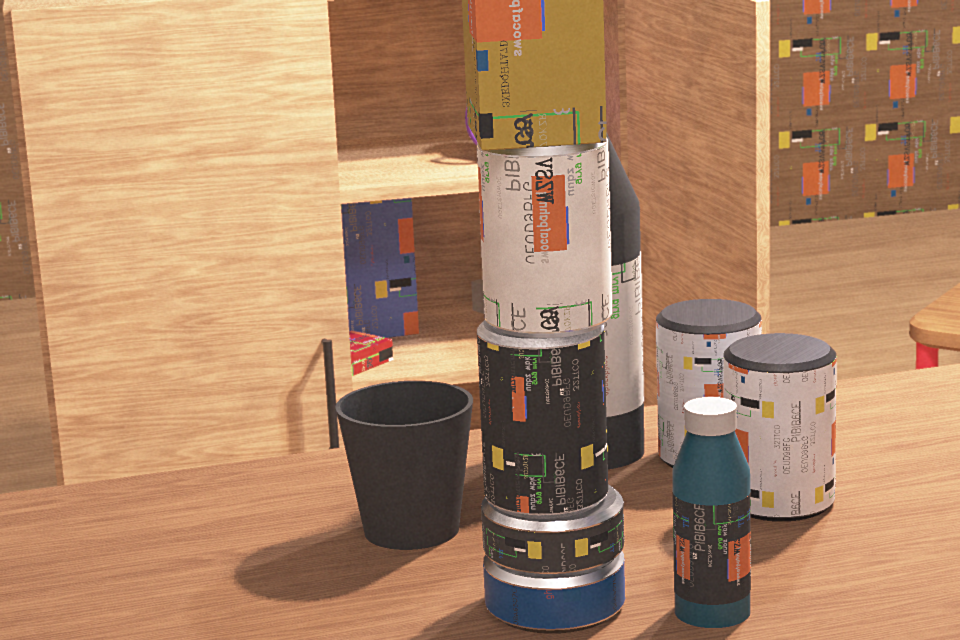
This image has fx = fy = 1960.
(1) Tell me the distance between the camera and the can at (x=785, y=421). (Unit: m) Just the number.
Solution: 1.27
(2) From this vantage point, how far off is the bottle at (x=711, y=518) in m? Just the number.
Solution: 1.13
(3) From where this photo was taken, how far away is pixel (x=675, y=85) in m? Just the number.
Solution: 2.12
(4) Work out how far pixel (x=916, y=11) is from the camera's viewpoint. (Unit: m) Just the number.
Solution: 4.69
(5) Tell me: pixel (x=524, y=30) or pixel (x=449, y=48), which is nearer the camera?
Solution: pixel (x=524, y=30)
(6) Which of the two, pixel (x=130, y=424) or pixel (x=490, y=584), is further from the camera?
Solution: pixel (x=130, y=424)
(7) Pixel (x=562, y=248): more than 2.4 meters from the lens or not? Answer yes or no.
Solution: No.
